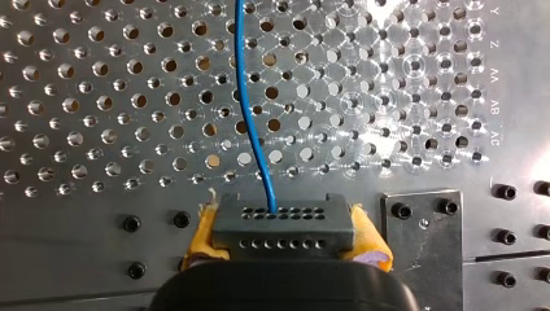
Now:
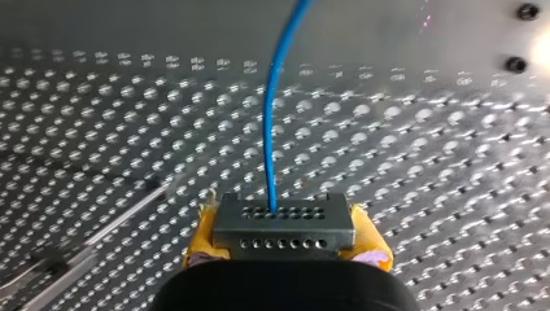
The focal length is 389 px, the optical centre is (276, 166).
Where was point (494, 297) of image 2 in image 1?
out of view
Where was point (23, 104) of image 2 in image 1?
out of view
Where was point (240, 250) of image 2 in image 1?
moved
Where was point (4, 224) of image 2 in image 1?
out of view
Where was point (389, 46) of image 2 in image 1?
out of view
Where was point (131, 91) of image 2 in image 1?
out of view
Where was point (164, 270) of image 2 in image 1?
out of view
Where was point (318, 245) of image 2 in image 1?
moved
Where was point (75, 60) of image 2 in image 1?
out of view
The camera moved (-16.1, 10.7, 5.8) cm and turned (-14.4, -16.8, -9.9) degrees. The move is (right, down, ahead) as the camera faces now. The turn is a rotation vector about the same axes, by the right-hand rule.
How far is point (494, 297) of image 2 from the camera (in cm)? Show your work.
Same point in image 1: out of view, so can't triangulate
Depth ≈ 29.0 cm
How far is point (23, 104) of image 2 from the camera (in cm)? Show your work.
Same point in image 1: out of view, so can't triangulate
Depth ≈ 33.7 cm
